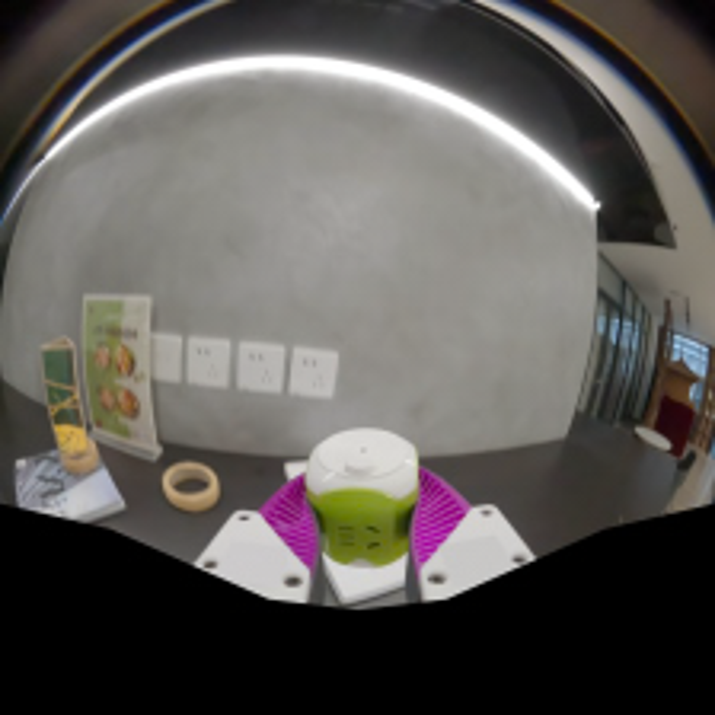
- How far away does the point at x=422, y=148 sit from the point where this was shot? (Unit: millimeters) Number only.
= 480
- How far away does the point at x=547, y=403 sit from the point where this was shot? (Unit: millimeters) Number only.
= 722
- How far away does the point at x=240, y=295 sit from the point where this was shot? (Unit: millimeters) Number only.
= 464
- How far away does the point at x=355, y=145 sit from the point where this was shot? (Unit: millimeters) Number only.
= 448
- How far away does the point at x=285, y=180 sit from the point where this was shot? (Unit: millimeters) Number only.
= 437
